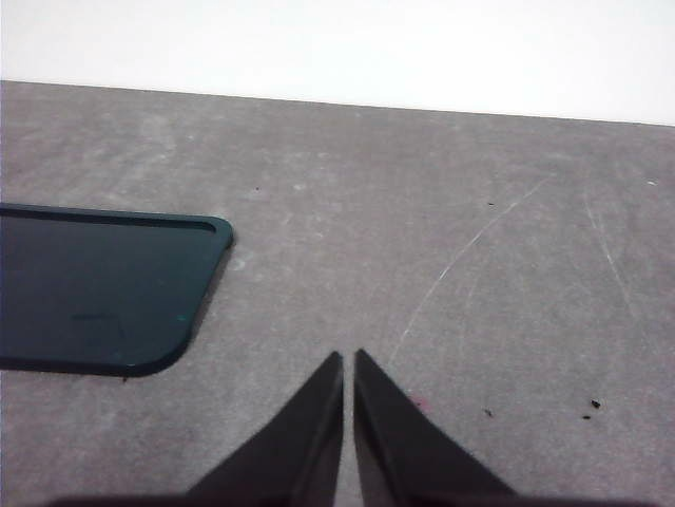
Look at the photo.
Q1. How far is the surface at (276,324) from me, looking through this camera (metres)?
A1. 0.301 metres, roughly.

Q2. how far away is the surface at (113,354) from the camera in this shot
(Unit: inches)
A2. Approximately 10.4 inches.

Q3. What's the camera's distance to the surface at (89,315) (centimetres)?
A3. 29.2 centimetres.

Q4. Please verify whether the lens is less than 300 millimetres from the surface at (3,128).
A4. no

